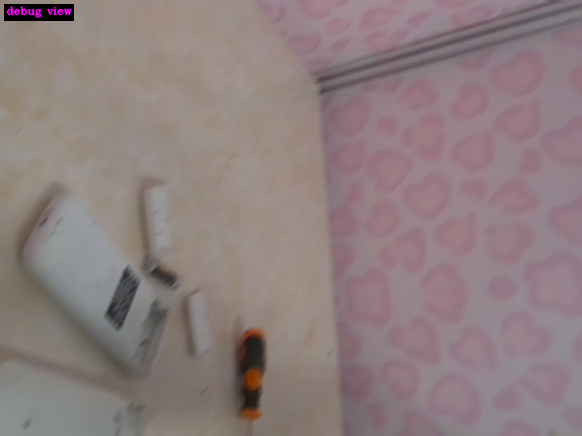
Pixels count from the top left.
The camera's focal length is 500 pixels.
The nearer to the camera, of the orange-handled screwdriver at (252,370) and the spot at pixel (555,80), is the orange-handled screwdriver at (252,370).
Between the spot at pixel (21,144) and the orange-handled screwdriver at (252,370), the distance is 0.304 m.
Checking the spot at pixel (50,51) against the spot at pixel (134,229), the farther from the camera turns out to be the spot at pixel (134,229).
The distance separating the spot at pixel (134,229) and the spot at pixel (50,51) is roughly 0.133 m.
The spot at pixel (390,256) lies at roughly 0.887 m from the camera.
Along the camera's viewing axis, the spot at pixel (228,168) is 0.534 m out.
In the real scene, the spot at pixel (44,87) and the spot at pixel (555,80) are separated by 0.788 m, point to point.
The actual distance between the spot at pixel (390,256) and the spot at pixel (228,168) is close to 0.433 m.
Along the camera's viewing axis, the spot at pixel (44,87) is 0.296 m out.
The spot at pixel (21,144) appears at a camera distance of 0.274 m.
